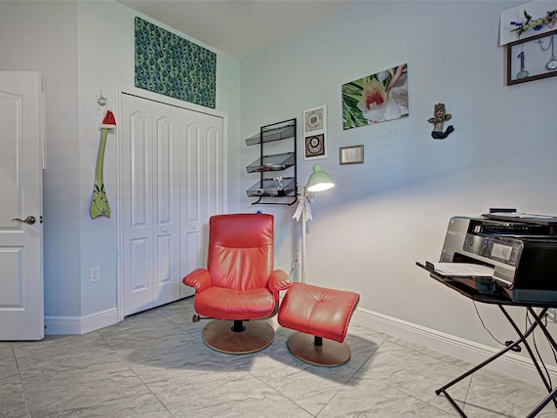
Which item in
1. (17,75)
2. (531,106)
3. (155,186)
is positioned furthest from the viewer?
(155,186)

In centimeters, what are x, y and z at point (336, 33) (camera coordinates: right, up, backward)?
(52, 160, -261)

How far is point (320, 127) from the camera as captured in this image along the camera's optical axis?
2.73 metres

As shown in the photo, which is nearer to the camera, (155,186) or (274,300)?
(274,300)

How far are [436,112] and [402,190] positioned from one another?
60cm

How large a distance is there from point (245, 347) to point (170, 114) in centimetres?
232

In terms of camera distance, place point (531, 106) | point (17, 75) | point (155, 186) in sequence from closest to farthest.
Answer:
point (531, 106) < point (17, 75) < point (155, 186)

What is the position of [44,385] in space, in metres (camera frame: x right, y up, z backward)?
(-1.39, -1.04, -1.61)

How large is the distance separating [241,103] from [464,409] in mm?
3427

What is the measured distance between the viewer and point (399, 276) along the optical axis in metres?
2.30

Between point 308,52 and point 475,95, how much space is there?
61.2 inches

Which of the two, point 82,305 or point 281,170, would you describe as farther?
point 281,170

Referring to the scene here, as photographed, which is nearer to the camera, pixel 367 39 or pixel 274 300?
pixel 274 300

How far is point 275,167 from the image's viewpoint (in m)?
2.95

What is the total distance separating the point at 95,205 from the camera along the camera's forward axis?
7.49ft

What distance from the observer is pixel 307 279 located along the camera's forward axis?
287 cm

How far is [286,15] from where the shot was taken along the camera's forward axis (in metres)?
2.64

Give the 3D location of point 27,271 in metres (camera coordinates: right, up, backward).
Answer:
(-1.95, -0.49, -2.10)

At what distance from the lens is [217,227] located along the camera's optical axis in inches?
101

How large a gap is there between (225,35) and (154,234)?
221cm

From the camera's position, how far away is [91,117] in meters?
2.31

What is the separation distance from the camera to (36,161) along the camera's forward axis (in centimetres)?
210

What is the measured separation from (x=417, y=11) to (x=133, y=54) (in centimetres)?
242
